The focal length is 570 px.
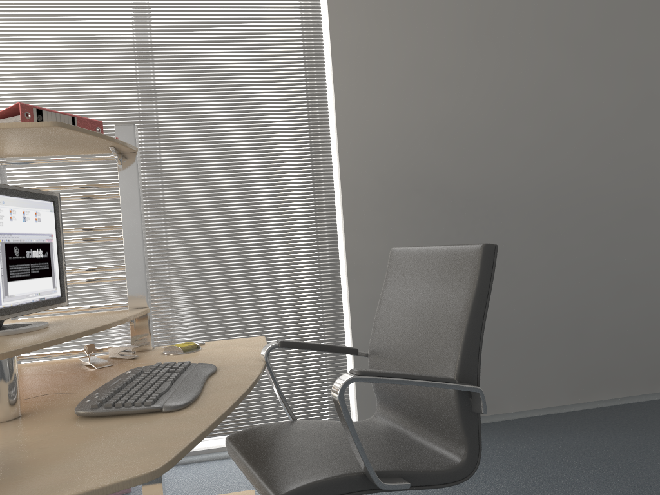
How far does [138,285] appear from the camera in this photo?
2.09m

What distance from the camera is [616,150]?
3.40 meters

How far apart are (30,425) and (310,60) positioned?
8.02ft

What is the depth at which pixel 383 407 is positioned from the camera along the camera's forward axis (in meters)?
1.83

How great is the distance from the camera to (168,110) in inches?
119

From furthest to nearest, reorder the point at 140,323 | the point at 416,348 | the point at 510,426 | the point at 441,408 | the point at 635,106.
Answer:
1. the point at 635,106
2. the point at 510,426
3. the point at 140,323
4. the point at 416,348
5. the point at 441,408

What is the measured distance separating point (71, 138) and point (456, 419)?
140 centimetres

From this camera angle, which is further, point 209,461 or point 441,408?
point 209,461

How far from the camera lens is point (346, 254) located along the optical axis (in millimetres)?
3109

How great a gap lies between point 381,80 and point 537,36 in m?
0.99

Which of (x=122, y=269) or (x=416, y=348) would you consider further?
(x=122, y=269)

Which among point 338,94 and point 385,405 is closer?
point 385,405

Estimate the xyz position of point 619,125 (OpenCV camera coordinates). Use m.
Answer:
(1.73, -0.73, 3.41)

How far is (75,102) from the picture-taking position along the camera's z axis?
2.94 m

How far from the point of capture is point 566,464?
258cm

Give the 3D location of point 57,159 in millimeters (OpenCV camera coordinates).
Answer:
(-988, -319, 2073)

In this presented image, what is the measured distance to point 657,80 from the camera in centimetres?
346

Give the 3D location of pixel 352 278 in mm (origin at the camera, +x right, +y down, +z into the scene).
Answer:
(125, 167, 3114)

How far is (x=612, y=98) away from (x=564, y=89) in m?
0.32

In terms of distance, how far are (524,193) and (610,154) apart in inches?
23.7

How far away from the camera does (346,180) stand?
10.2ft

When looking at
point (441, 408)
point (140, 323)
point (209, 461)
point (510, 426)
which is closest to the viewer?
point (441, 408)

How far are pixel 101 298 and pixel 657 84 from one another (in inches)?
135
